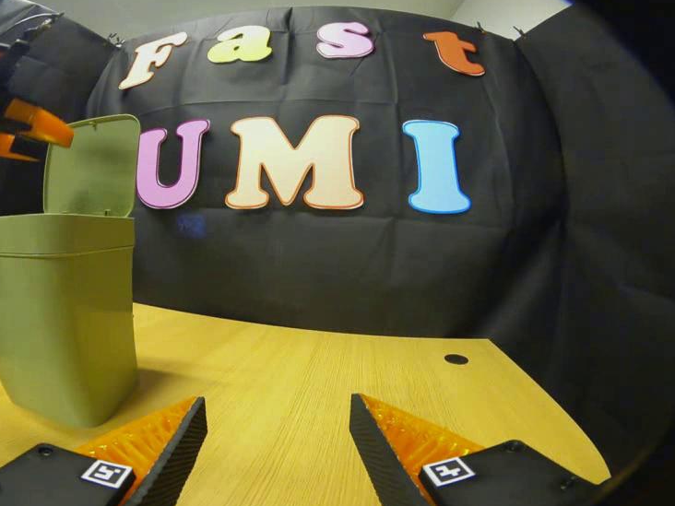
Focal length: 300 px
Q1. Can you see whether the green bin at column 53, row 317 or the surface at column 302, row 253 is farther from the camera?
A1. the surface at column 302, row 253

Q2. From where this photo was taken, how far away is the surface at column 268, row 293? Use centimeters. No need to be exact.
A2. 74 centimeters

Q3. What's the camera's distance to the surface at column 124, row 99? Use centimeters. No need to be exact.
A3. 77 centimeters

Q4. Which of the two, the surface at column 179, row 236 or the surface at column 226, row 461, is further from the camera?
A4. the surface at column 179, row 236

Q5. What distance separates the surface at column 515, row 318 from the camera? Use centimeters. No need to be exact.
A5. 69 centimeters

